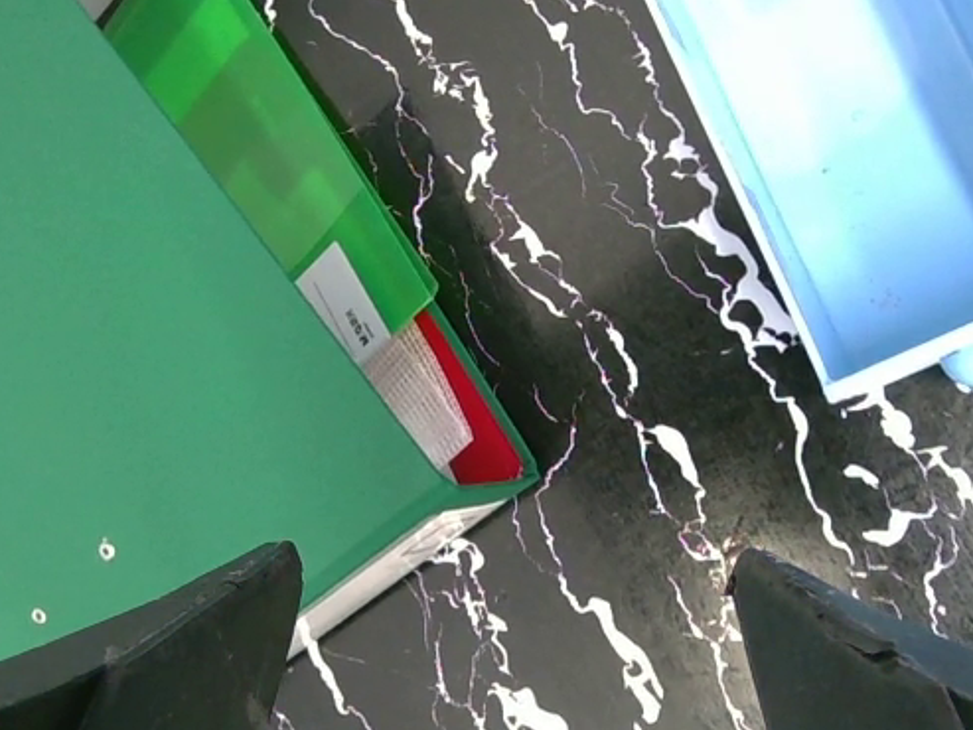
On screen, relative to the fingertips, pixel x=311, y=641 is lower.
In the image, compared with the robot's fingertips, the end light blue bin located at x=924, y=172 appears higher.
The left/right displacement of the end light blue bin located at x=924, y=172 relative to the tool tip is 12.8 centimeters to the right.
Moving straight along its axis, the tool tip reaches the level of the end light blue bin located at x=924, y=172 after 14.8 centimeters.
